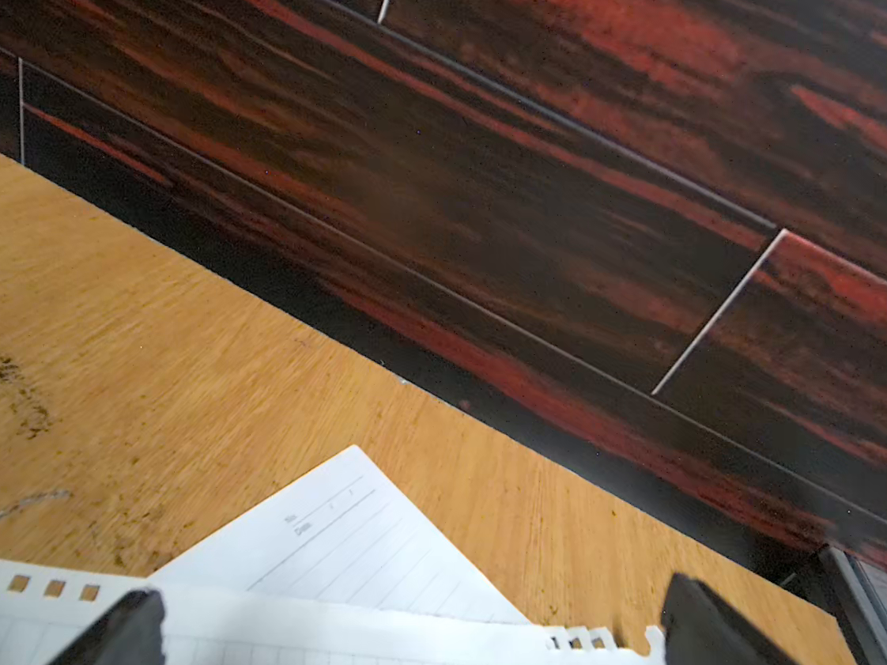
- the plain white torn page at 337,541 L/R of the gripper: left
- fingertip advance needed to reach the plain white torn page at 337,541 (centimeters): 8.3
